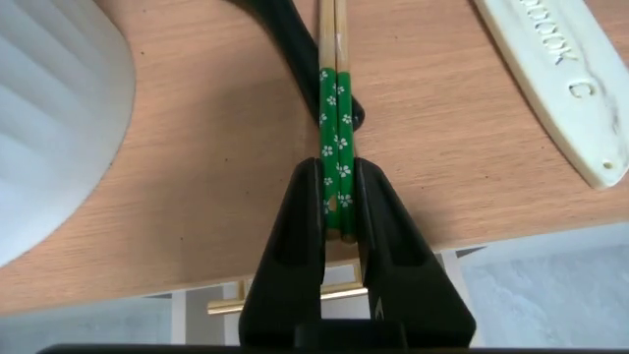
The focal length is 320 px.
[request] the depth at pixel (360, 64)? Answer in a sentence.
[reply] The distance from the camera to pixel (360, 64) is 18.4 cm.
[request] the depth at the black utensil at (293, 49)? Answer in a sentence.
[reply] The distance from the camera to the black utensil at (293, 49) is 16.5 cm.
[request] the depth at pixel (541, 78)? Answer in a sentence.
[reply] The distance from the camera to pixel (541, 78) is 16.2 cm.
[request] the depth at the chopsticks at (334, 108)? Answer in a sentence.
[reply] The distance from the camera to the chopsticks at (334, 108) is 14.0 cm.
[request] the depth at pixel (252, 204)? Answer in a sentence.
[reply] The distance from the camera to pixel (252, 204) is 15.5 cm.
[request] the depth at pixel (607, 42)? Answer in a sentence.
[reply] The distance from the camera to pixel (607, 42) is 16.9 cm.
